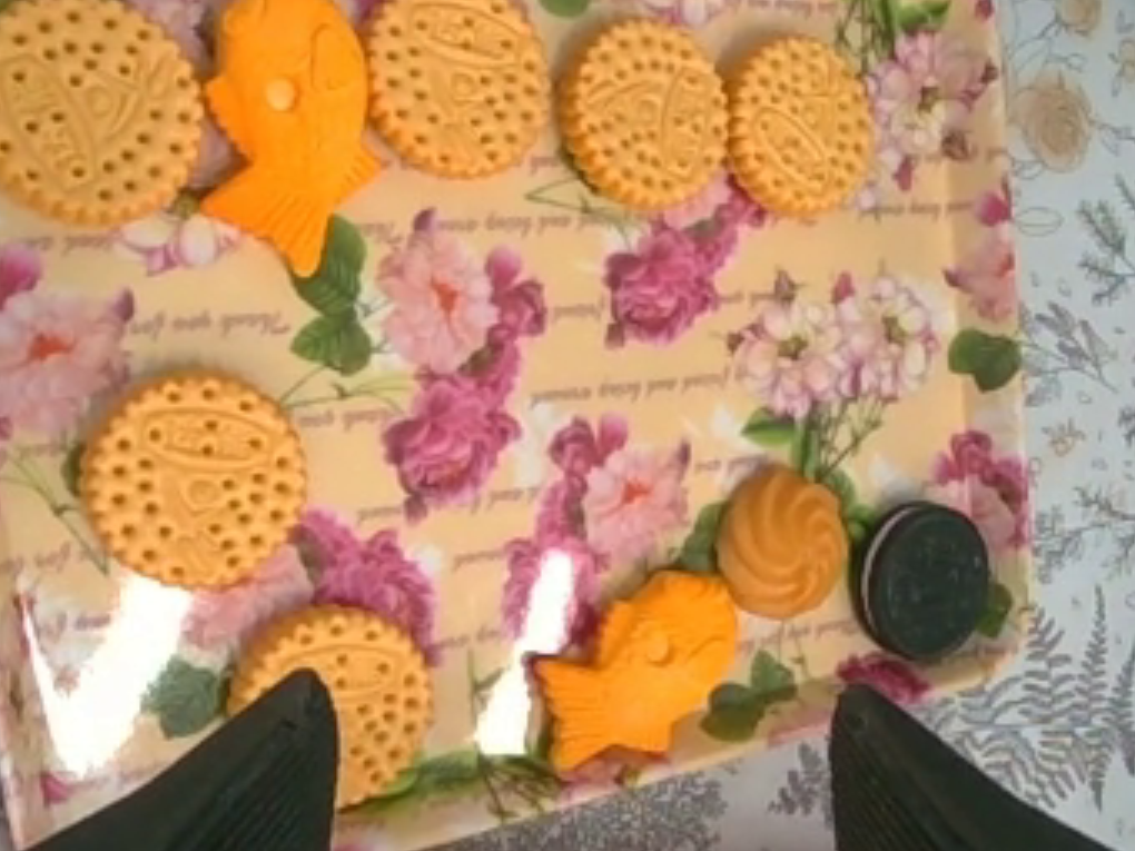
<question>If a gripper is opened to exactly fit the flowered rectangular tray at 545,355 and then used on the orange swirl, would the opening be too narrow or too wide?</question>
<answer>too wide</answer>
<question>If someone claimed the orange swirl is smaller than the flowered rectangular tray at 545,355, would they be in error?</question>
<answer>no</answer>
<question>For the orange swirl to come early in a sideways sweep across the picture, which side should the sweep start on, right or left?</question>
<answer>right</answer>
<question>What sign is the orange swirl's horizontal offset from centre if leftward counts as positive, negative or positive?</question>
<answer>negative</answer>
